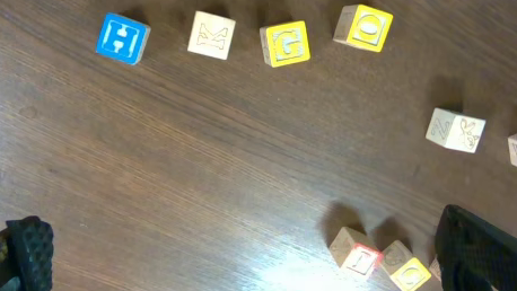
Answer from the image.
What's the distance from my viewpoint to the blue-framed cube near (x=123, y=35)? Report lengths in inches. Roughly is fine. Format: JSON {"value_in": 11}
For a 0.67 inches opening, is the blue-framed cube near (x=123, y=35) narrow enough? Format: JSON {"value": false}
